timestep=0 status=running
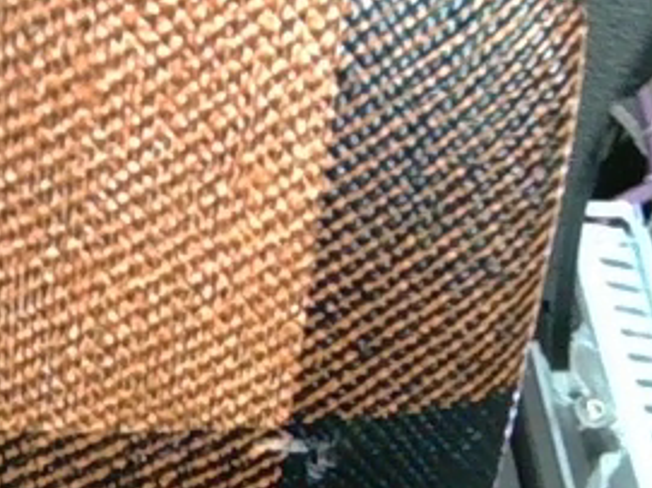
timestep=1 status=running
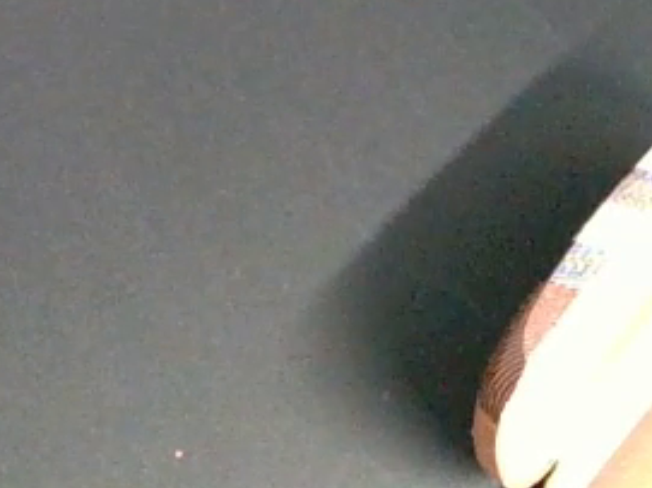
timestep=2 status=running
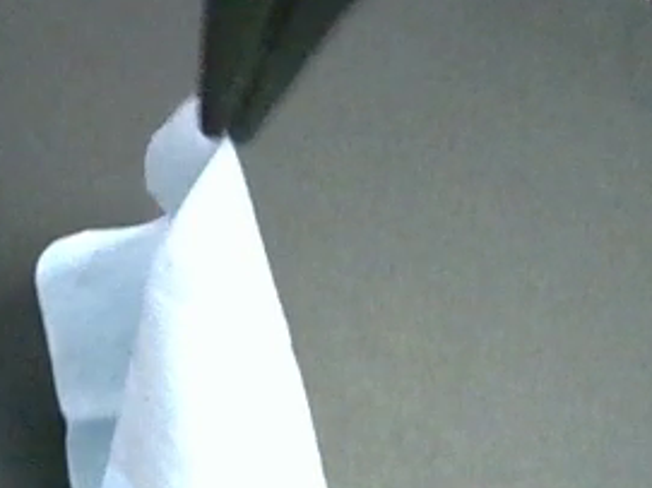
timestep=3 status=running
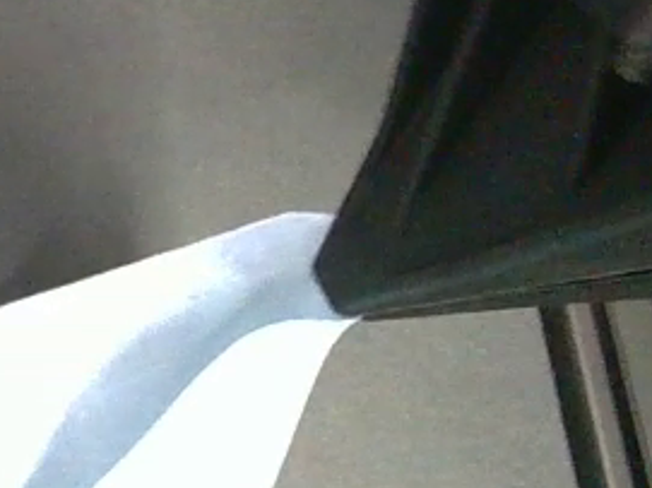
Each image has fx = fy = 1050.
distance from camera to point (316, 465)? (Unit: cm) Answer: 22.7cm
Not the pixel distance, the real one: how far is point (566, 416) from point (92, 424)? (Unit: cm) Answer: 14.1cm
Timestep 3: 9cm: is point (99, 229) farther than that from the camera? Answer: yep
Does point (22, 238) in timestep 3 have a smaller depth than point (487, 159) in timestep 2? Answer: yep
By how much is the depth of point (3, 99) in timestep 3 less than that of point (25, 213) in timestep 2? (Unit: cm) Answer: 5.7cm
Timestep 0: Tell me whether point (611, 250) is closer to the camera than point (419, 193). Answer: nope
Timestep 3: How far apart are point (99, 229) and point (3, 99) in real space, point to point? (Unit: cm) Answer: 3.3cm
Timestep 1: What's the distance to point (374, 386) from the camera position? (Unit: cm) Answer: 31.7cm
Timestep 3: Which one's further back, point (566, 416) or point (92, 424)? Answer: point (566, 416)
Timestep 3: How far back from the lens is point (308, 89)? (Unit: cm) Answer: 26.8cm
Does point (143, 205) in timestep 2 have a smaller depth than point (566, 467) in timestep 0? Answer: yep
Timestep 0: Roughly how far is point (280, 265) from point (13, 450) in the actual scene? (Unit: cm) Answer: 2.1cm
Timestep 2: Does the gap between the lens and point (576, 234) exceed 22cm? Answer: yep
